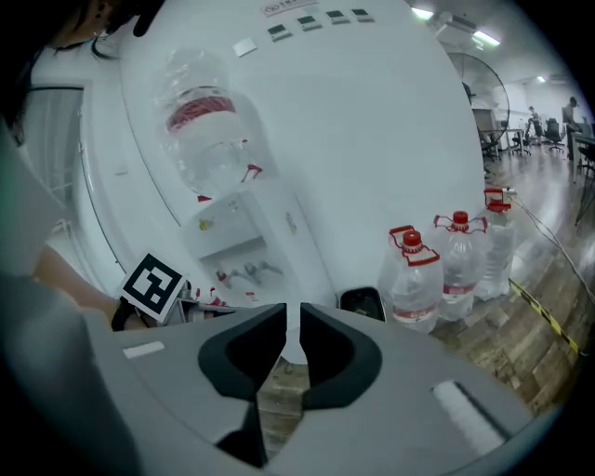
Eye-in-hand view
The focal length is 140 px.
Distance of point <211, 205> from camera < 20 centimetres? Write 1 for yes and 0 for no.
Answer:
0
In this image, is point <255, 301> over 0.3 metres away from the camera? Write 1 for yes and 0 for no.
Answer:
1
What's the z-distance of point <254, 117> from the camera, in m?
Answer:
0.429 metres
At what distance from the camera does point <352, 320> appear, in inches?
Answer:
3.0 inches
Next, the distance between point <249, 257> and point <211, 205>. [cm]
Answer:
15.8 centimetres
